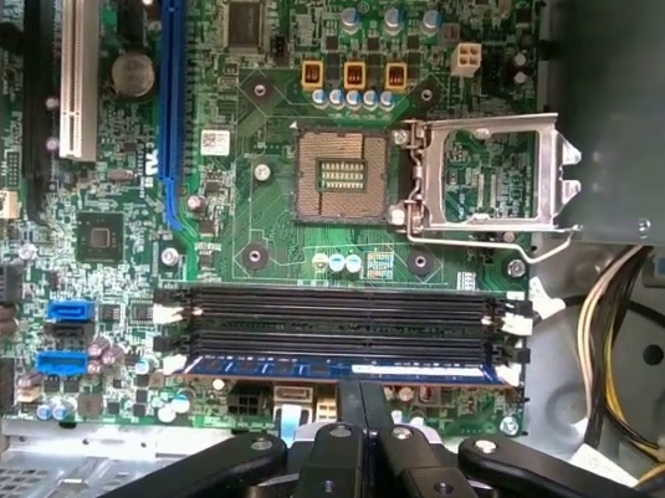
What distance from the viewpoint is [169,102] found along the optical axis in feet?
0.699

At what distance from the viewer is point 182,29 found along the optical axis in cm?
21.3

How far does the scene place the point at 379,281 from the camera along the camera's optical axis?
0.223 metres

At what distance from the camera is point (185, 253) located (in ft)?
0.732

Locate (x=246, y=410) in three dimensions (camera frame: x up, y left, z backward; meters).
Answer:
(-0.074, 0.039, -0.224)

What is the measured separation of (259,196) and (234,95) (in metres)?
0.047

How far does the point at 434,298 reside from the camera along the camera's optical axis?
21.9 centimetres

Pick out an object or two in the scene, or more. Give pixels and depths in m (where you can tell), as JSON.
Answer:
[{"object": "motherboard", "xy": [276, 190], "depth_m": 0.221}, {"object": "ram", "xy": [343, 370]}]

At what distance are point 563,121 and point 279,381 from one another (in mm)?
168

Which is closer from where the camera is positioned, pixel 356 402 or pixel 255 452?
pixel 255 452

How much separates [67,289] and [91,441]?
0.077 metres

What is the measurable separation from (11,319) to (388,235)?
177 millimetres

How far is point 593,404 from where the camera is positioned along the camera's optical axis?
0.223m

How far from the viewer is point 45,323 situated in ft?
0.724

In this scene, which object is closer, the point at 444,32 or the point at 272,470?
the point at 272,470

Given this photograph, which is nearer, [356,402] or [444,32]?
[356,402]

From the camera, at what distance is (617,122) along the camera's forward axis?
17.2cm

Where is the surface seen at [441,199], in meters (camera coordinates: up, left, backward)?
(0.022, -0.048, -0.216)
